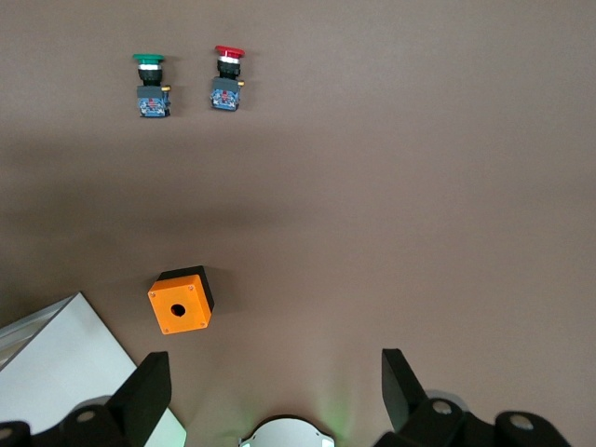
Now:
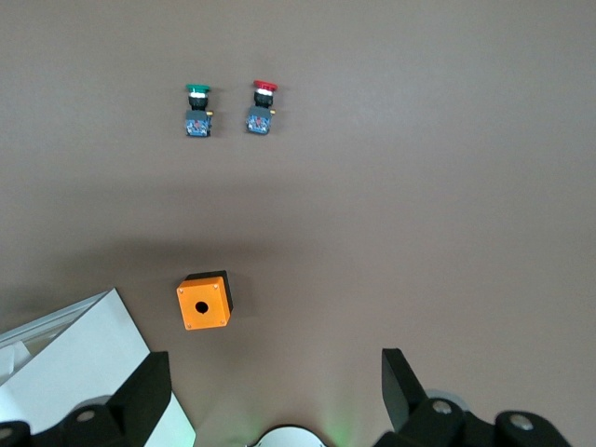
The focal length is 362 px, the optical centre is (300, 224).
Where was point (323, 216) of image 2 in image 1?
[307, 200]
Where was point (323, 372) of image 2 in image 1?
[316, 363]
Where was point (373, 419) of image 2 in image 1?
[370, 404]
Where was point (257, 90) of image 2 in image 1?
[220, 58]
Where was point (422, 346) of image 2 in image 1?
[418, 330]
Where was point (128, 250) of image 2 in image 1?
[89, 250]
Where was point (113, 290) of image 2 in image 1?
[78, 294]
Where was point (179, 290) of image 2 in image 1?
[151, 293]
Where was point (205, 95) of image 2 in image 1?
[158, 66]
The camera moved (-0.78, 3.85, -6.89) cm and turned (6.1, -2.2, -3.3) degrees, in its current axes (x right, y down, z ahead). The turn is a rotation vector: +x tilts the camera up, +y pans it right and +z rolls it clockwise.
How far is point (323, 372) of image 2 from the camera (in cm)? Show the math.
In image 1: (316, 363)
Lens distortion: small
Without the rotation = (316, 363) rotated by (-6.1, 2.2, 3.3) degrees = (321, 411)
Disparity in y = 411 - 372 = 39 px
Pixels from centre = 411 - 224 = 187 px
Depth = (focal length * move down - pixels from centre * move ahead) / disparity = (362 * 3.85 - 187 * (-6.89)) / 39 = (1393.7 - (-1288.43)) / 39 = 2682.13 / 39 = 68.8 cm
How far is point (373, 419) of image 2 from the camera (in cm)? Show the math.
In image 1: (370, 404)
Lens distortion: small
Without the rotation = (370, 404) rotated by (-6.1, 2.2, 3.3) degrees = (377, 461)
Disparity in y = 461 - 419 = 42 px
Pixels from centre = 461 - 224 = 237 px
Depth = (focal length * move down - pixels from centre * move ahead) / disparity = (362 * 3.85 - 237 * (-6.89)) / 42 = (1393.7 - (-1632.93)) / 42 = 3026.63 / 42 = 72.1 cm
